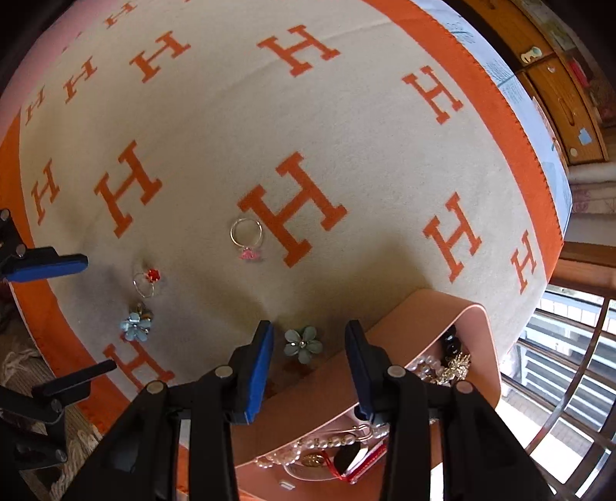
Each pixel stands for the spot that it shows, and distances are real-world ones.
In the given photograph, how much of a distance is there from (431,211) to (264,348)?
129 mm

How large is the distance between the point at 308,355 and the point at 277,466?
104mm

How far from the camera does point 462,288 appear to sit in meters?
0.146

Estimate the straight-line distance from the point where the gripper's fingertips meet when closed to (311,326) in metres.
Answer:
0.003

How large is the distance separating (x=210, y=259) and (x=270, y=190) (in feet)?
0.164

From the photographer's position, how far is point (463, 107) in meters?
0.131

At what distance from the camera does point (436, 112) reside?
129 millimetres

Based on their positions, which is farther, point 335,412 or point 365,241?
point 365,241

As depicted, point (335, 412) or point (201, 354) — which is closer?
point (335, 412)

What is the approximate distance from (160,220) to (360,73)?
0.529 feet

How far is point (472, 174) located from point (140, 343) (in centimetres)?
26.6

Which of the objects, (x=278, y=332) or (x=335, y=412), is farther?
(x=278, y=332)

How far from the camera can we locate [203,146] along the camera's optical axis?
11.3cm

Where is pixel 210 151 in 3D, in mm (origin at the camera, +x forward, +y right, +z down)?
(114, -56, -65)

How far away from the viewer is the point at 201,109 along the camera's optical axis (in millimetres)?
109

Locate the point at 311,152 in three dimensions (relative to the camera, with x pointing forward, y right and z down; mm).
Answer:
(122, 1, -64)

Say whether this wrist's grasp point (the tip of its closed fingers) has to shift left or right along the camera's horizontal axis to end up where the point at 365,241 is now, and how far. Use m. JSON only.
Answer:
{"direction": "right", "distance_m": 0.032}

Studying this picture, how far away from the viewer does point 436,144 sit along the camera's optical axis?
0.131 metres

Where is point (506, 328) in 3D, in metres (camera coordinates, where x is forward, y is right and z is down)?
(0.162, 0.192, 0.061)

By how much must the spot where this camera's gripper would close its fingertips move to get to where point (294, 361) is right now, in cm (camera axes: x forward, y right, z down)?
(0.5, -1.0, 2.1)

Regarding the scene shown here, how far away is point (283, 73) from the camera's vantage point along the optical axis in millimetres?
113

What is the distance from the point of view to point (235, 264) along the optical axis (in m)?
0.124

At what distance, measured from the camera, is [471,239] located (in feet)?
0.469

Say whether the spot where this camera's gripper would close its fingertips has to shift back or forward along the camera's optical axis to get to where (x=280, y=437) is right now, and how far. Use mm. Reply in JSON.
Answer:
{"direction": "back", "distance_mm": 29}
